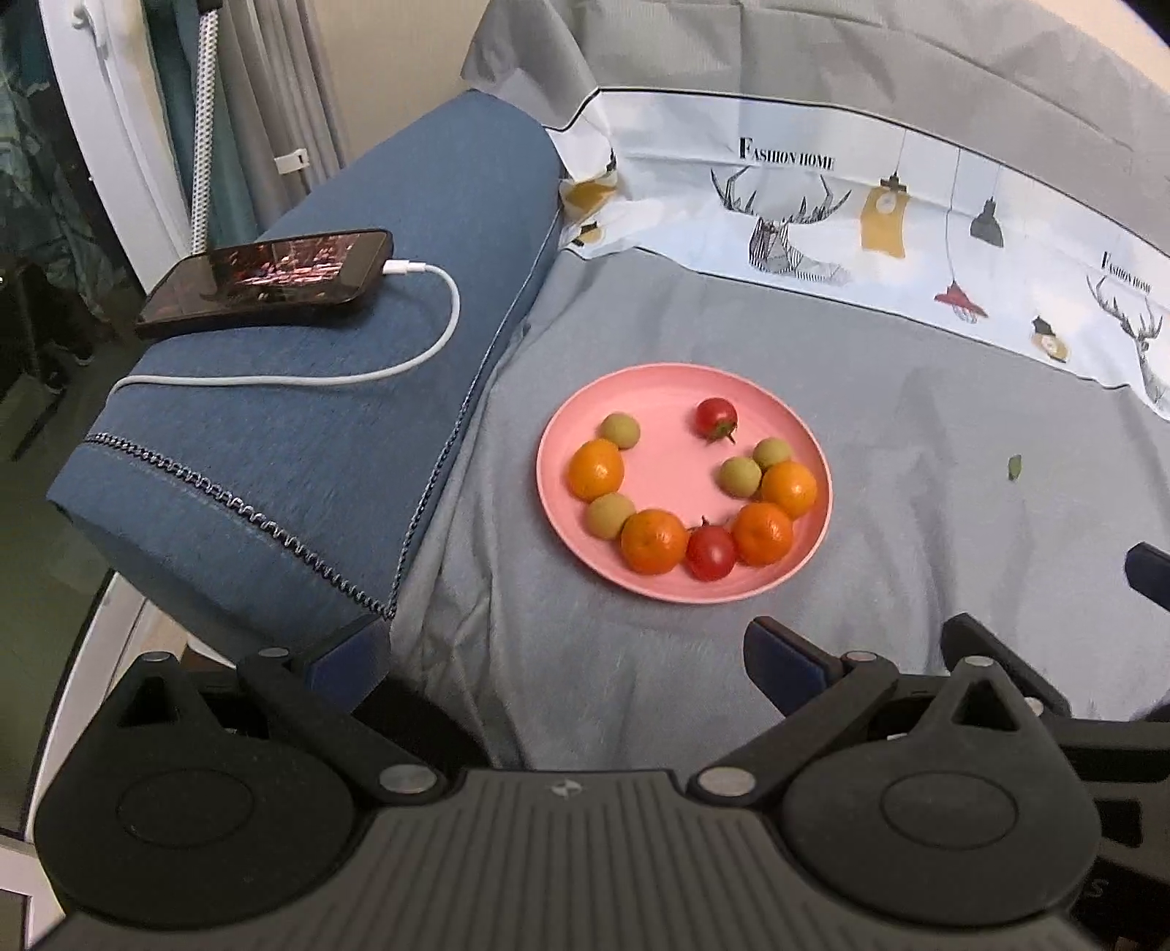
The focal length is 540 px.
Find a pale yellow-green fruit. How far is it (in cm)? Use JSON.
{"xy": [607, 513], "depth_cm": 32.0}
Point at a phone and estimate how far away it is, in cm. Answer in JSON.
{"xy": [270, 282], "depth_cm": 24.5}
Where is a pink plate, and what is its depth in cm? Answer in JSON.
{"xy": [672, 467], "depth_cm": 36.5}
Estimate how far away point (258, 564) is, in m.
0.192
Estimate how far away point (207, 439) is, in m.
0.199
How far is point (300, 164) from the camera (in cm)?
58.4
